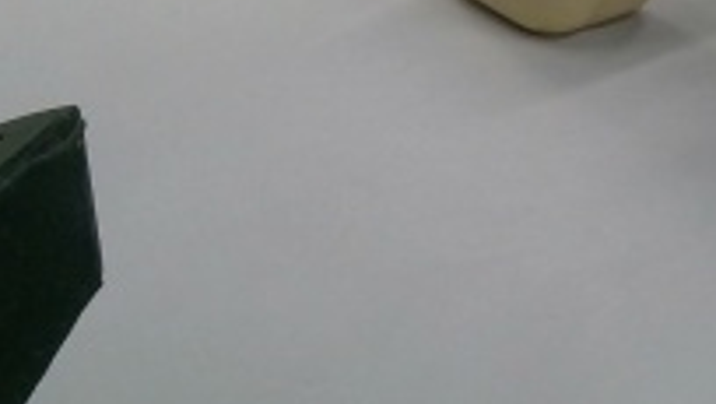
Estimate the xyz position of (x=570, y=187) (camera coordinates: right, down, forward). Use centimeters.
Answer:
(7.2, -0.5, 25.7)

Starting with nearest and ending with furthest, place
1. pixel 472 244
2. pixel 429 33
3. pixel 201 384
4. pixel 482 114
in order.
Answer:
pixel 201 384 → pixel 472 244 → pixel 482 114 → pixel 429 33

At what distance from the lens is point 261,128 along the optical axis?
27.6 cm

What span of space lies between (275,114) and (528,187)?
96 mm

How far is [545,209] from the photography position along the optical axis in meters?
0.248

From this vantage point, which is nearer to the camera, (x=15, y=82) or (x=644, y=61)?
(x=15, y=82)

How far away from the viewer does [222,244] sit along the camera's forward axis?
0.231 meters

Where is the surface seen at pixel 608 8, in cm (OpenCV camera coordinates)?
(11.4, -8.7, 33.3)

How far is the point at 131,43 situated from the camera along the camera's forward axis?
1.049ft

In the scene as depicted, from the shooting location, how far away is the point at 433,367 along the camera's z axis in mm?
200

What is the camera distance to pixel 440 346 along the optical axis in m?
0.205

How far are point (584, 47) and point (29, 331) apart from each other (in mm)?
296

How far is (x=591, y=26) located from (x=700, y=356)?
18.8 centimetres

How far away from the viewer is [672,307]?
8.55 inches

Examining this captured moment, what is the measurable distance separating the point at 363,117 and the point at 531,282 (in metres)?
0.095

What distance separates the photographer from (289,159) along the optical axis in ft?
0.861

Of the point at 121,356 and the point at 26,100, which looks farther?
the point at 26,100
